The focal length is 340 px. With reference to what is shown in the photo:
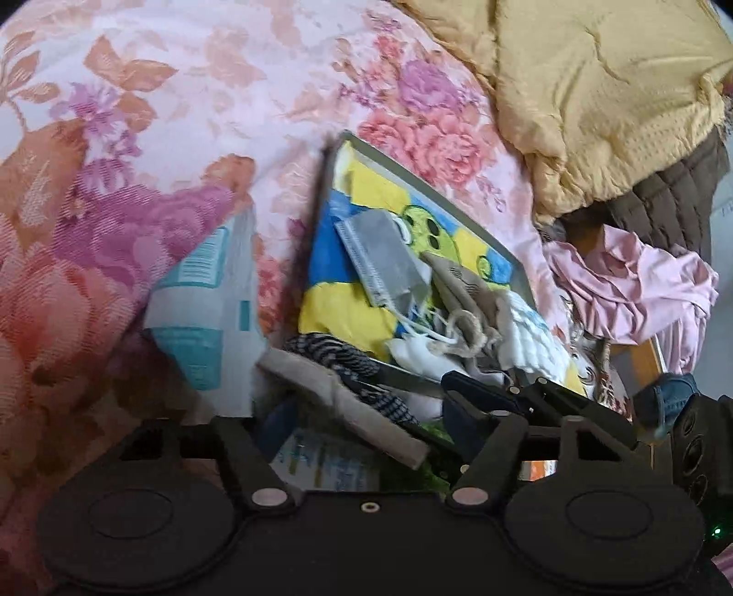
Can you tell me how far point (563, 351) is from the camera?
1.079 ft

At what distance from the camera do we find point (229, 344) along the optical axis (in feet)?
0.395

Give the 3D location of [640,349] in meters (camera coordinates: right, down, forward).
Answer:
(0.564, 0.067, 0.552)

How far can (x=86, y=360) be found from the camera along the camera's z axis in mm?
94

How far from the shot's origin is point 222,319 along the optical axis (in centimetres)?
12.0

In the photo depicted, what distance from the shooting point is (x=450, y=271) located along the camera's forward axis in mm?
360

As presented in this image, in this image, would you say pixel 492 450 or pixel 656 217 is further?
pixel 656 217

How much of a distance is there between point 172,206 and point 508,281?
48.1 cm

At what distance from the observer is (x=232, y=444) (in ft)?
0.258

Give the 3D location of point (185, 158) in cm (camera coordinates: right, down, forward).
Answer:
(-11.1, -9.4, 16.7)

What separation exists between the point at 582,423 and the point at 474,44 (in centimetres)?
66.8

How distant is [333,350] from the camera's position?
171 millimetres

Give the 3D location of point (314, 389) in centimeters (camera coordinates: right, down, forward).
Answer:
(-2.3, 2.9, 13.7)

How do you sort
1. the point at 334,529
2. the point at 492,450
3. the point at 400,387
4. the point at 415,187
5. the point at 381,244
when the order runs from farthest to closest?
the point at 415,187, the point at 381,244, the point at 400,387, the point at 492,450, the point at 334,529

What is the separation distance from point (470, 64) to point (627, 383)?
698 mm

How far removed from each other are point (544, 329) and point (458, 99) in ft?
1.458

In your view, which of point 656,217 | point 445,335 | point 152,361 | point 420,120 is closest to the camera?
point 152,361

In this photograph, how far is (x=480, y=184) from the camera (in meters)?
0.547

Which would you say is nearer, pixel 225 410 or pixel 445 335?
pixel 225 410

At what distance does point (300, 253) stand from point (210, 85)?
0.489 ft

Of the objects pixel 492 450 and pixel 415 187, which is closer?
pixel 492 450

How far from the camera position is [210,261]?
0.408ft

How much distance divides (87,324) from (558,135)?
75.3cm
